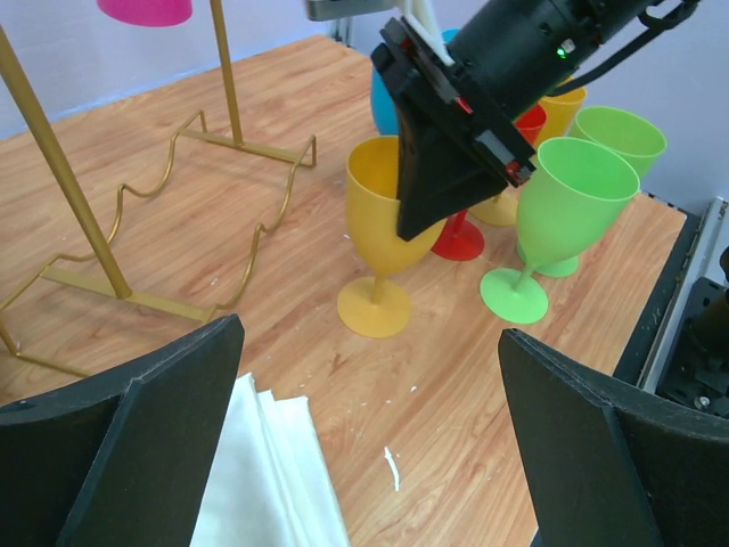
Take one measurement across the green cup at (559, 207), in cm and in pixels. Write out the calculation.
Physical span ≈ 18.3 cm
Endpoints: (486, 303), (605, 148)
Span in pixels = sqrt((605 - 486)^2 + (303 - 148)^2) = 195 px
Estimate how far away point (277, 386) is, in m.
0.375
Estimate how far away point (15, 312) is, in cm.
38.8
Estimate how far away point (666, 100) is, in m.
0.627
